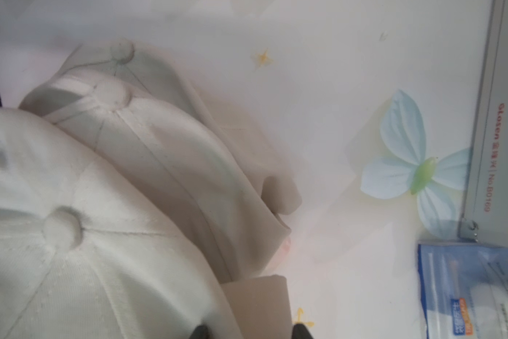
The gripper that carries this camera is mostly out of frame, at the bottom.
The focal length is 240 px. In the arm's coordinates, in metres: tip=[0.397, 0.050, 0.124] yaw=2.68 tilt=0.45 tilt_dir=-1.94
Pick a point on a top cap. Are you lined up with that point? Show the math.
Top cap: pixel (58, 268)
Where the gripper would land: (251, 333)
Gap right in the image ≈ -0.075 m
Gap up in the image ≈ 0.023 m
Image right, in the arm's axes = (cos(yaw), sin(yaw)) = (cos(2.68), sin(2.68)) = (-0.895, 0.445)
Image up, in the arm's axes = (-sin(yaw), cos(yaw)) = (-0.445, -0.895)
Move = gap right × image right + gap up × image up = -0.075 × (-0.895, 0.445) + 0.023 × (-0.445, -0.895) = (0.057, -0.054) m
Goal = tip + move = (0.397, 0.050) + (0.057, -0.054) = (0.454, -0.004) m
Length of the move = √(0.057² + (-0.054)²) = 0.079 m
Lined up (within 0.02 m)? 0.079 ≥ 0.02, so no
